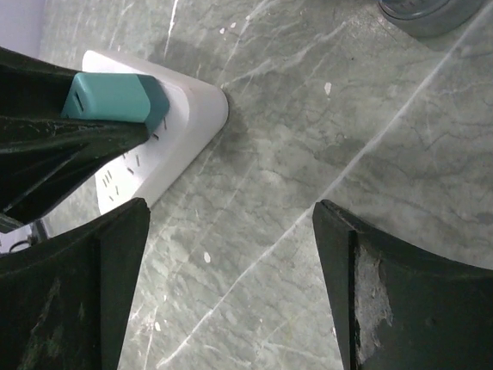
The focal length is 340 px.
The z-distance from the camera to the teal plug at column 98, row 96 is 16.4 cm.
